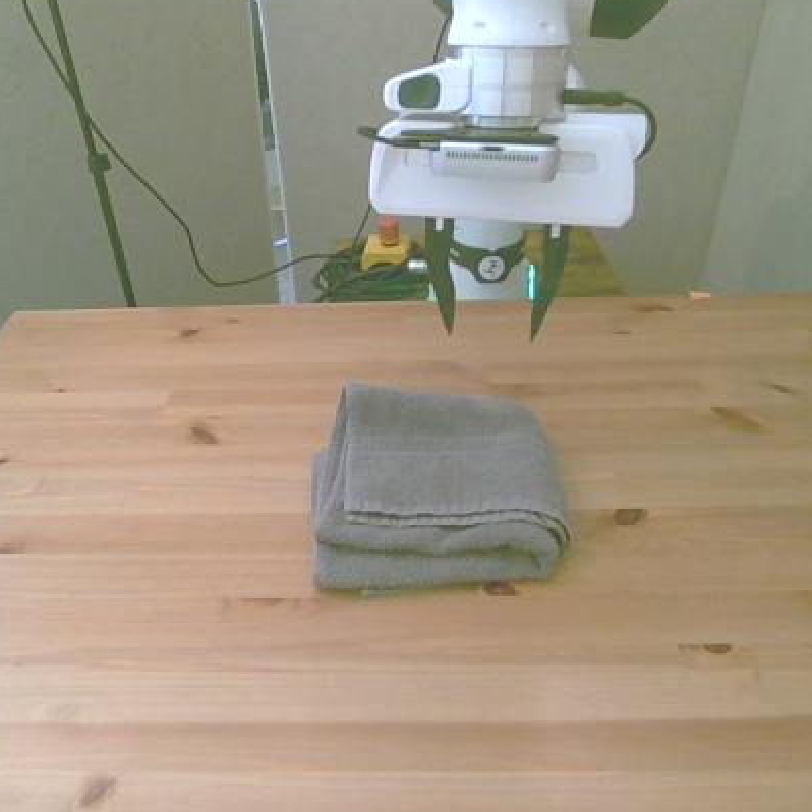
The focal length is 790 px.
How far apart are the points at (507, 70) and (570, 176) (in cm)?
9.3
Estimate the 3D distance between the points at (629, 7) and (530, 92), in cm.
12.6
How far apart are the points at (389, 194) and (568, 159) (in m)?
0.14
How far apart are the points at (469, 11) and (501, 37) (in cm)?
3.2
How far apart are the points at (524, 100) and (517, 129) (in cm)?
2.5
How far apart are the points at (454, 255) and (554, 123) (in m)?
0.13
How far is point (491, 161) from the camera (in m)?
0.59
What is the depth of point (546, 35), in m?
0.53
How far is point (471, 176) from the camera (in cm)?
59.9
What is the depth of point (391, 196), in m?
0.62
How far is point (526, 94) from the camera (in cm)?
54.5
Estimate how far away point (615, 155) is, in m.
0.57
